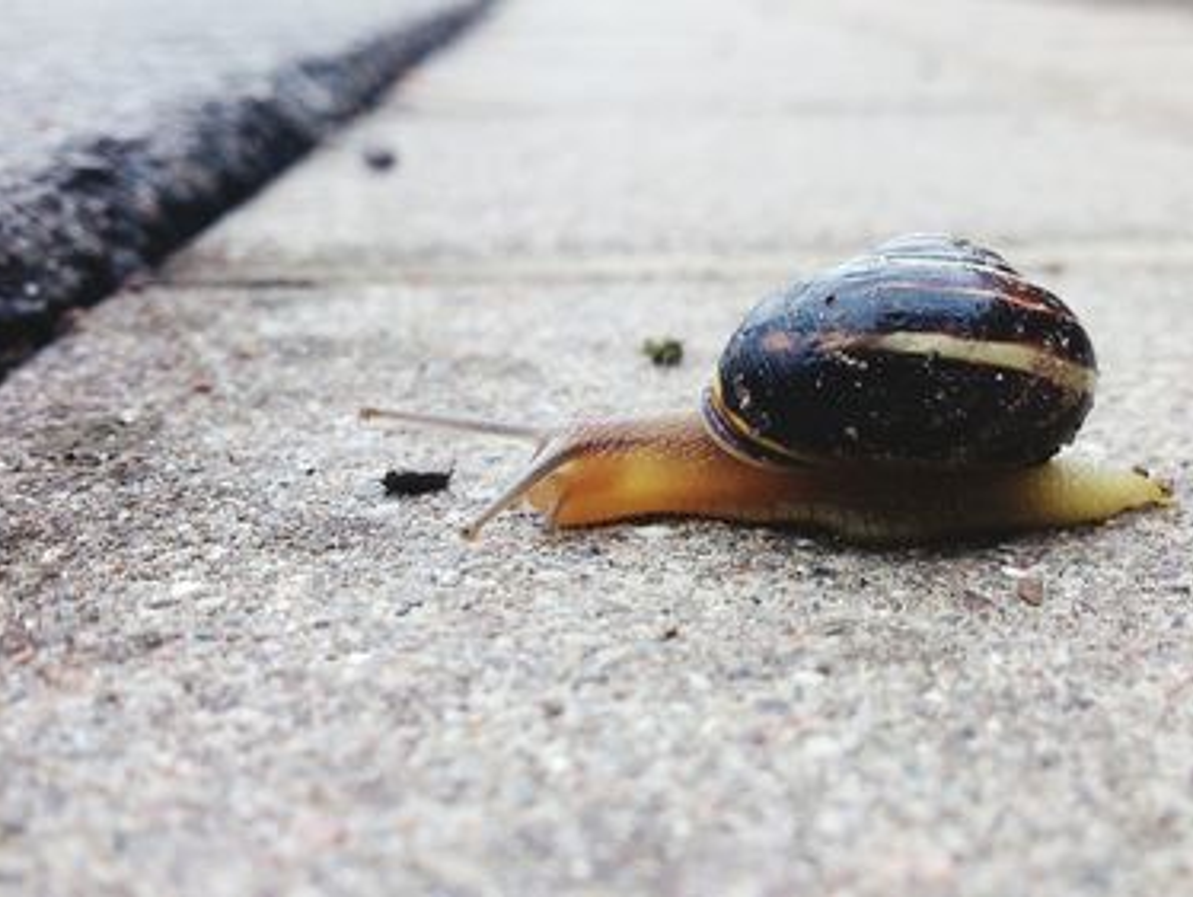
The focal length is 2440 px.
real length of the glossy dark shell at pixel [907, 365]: 2 centimetres
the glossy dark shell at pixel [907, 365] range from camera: 13 centimetres
